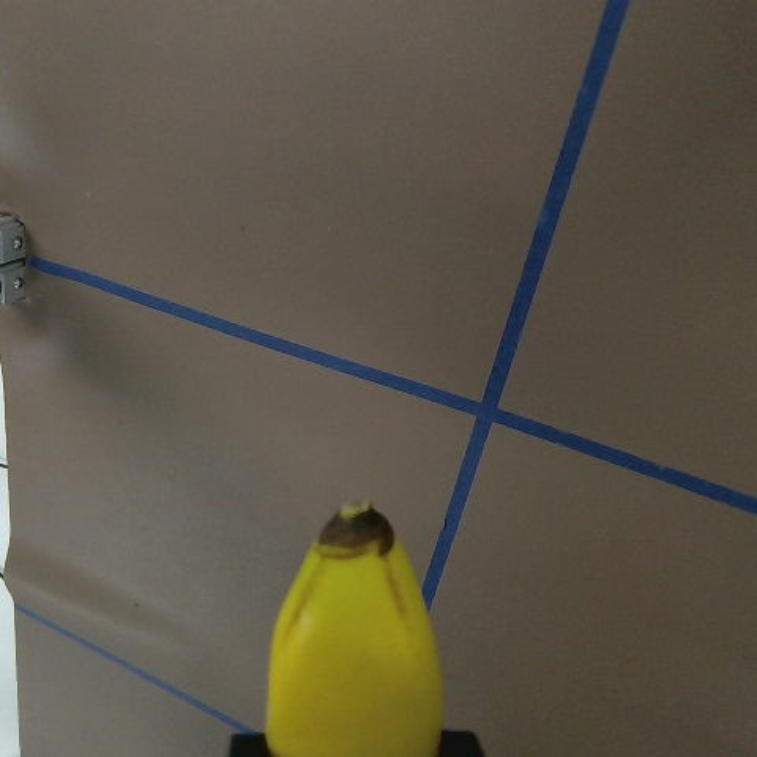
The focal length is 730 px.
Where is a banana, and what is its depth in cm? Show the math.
Pixel: (355, 666)
Endpoints: (275, 629), (431, 629)
Apparent span = 431 - 275 = 156 px
Real span ≈ 3.3 cm
Distance = focal length · real span / apparent span = 730 · 3.3 / 156 = 15.4 cm
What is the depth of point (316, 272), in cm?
47.3
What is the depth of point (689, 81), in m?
0.350
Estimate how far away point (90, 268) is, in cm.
55.2
